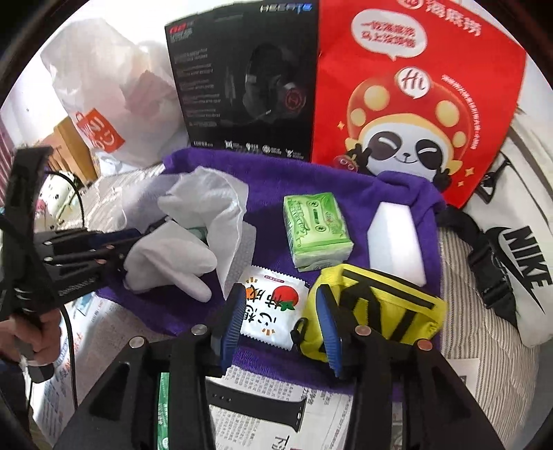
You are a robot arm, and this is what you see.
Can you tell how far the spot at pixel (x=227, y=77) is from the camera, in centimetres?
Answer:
21.1 centimetres
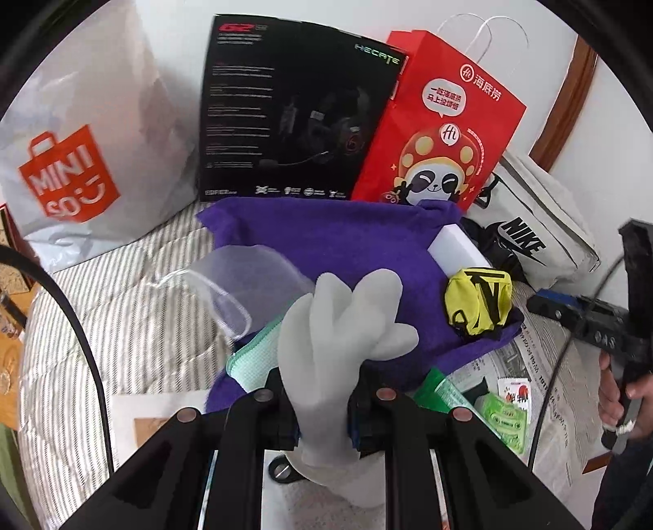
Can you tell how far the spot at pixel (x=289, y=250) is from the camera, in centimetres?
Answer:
26.4 centimetres
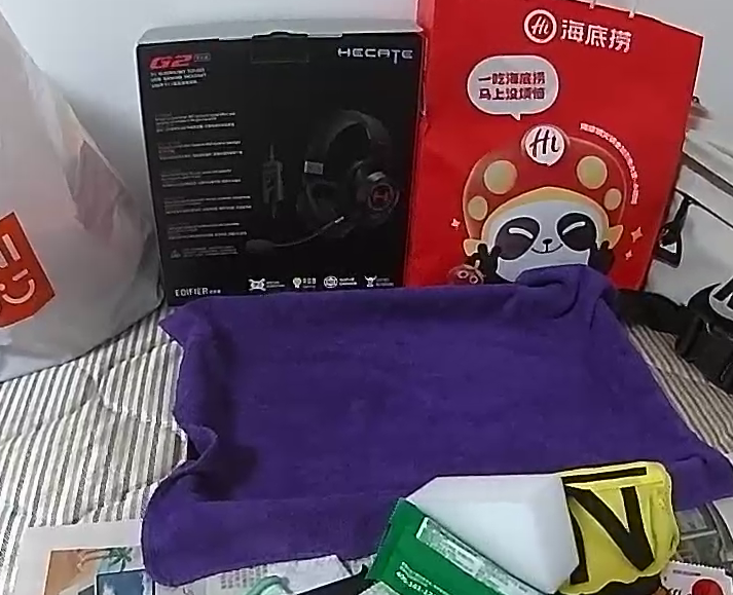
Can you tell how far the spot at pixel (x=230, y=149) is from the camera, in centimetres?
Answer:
47.8 centimetres
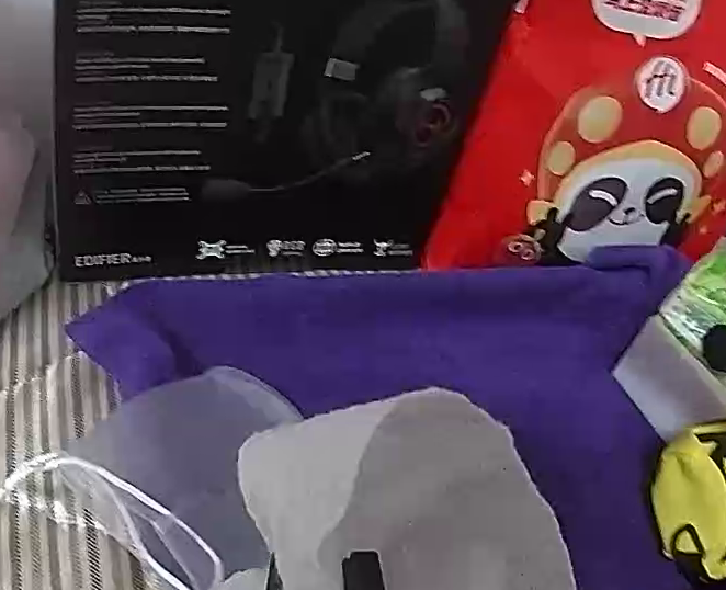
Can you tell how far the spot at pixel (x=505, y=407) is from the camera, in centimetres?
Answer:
33.9 centimetres
